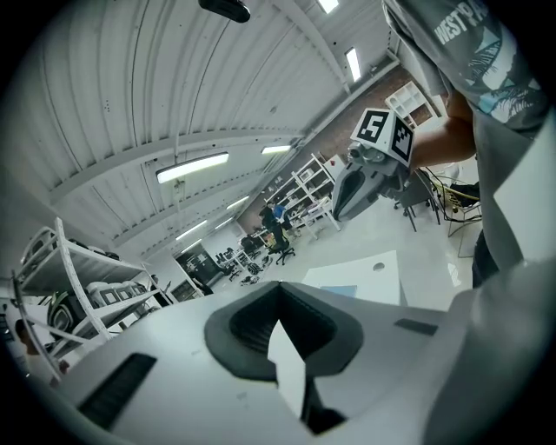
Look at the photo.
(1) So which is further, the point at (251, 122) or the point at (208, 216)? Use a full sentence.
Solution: As for the point at (251, 122) and the point at (208, 216), the farther away is the point at (208, 216).
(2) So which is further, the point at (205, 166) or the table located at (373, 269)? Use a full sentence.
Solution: As for the point at (205, 166) and the table located at (373, 269), the farther away is the point at (205, 166).
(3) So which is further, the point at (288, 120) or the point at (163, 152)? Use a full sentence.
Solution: As for the point at (288, 120) and the point at (163, 152), the farther away is the point at (288, 120).
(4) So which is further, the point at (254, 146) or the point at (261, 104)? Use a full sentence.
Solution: As for the point at (254, 146) and the point at (261, 104), the farther away is the point at (254, 146).
